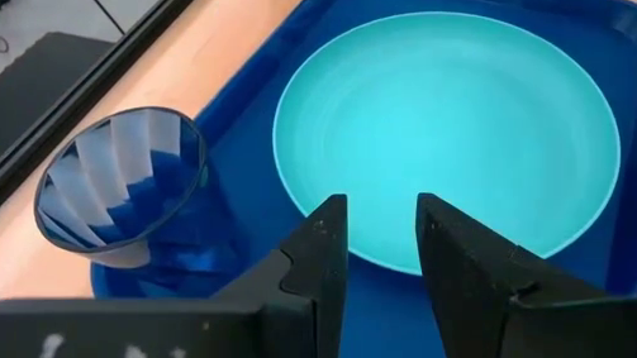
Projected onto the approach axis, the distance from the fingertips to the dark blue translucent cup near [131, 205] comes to 11.8 cm.
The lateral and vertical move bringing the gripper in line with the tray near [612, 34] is 24.3 cm right and 2.4 cm up.
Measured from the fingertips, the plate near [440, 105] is 25.9 cm away.
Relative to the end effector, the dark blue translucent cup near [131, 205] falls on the left.
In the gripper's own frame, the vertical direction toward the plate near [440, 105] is down.
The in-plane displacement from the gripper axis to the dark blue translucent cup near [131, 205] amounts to 13.6 cm left and 6.0 cm down.
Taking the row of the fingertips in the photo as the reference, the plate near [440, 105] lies above it.
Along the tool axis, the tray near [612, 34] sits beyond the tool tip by 30.2 cm.
